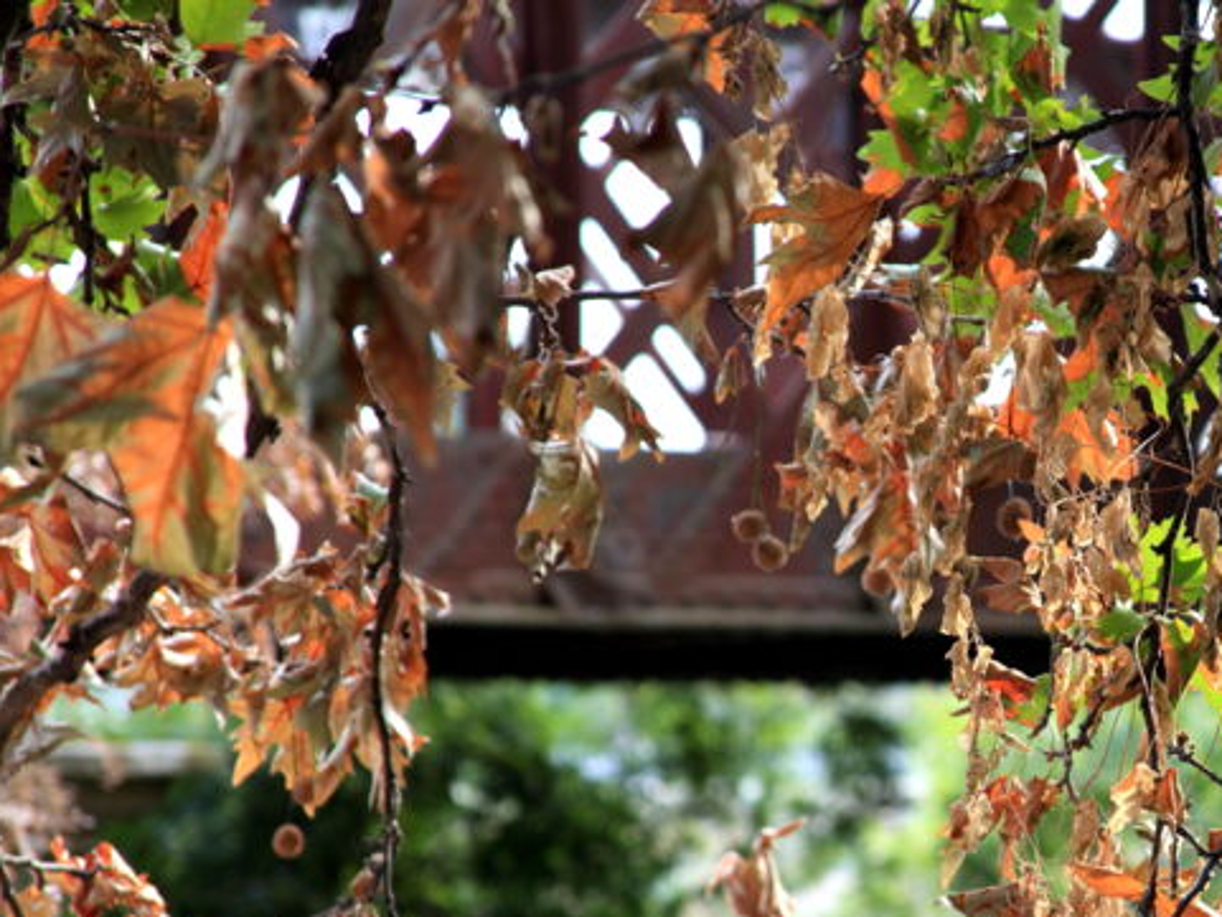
Along the camera's viewing axis, the maple-shaped leaf seen at column 151, row 433 is 1.81 metres out.
